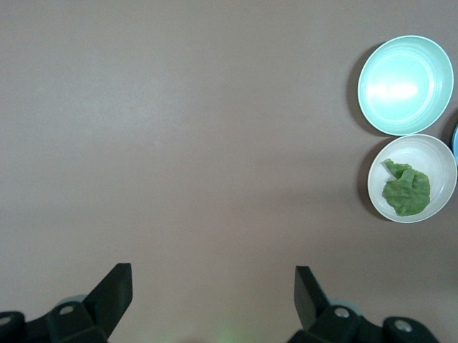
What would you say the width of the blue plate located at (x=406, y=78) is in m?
roughly 0.200 metres
